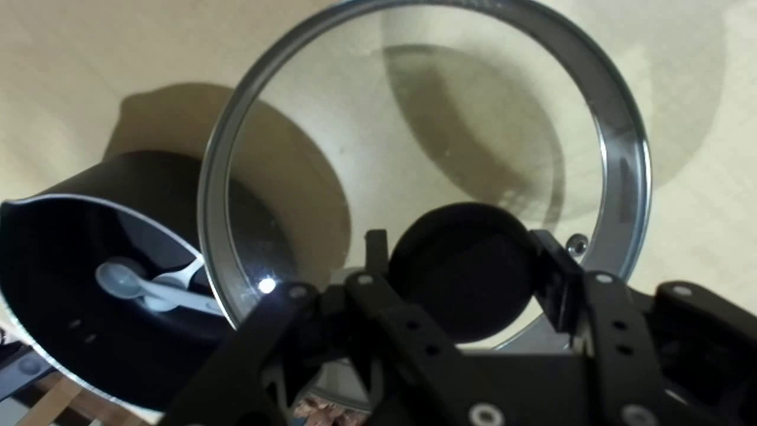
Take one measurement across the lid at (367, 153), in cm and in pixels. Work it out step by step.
True span ≈ 21.1 cm
Opposite edges: (202, 174), (640, 121)
Span in the image = √((640 - 202)² + (174 - 121)²) = 441 px
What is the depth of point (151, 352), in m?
0.406
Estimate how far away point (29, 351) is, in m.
0.387
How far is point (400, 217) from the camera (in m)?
0.336
